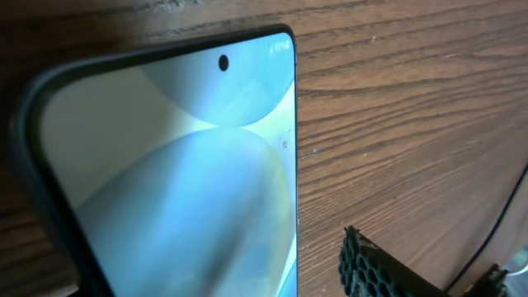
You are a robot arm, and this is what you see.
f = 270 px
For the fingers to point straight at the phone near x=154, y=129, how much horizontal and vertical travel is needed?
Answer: Left: 1.1 inches, then up: 1.9 inches
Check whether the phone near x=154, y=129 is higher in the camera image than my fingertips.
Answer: Yes
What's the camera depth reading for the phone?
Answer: ~2.6 inches
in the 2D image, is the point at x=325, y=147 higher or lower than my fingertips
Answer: Higher
